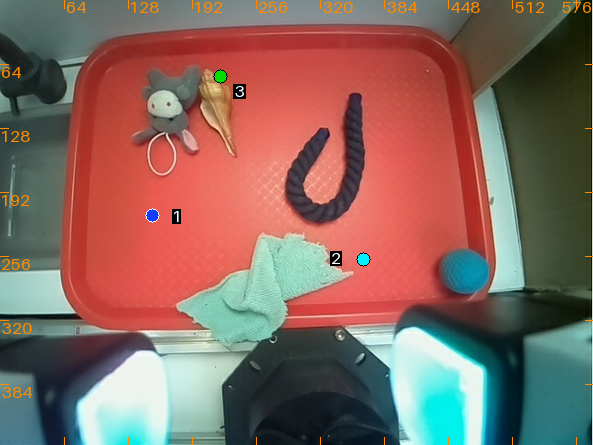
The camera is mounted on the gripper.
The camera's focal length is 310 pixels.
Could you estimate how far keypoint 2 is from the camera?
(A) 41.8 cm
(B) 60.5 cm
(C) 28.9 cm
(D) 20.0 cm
(C)
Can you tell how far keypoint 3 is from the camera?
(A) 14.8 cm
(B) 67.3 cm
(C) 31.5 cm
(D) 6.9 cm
(C)
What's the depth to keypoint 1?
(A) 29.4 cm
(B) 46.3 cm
(A)
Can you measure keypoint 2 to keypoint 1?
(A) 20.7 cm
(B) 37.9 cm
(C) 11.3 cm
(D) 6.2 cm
(A)
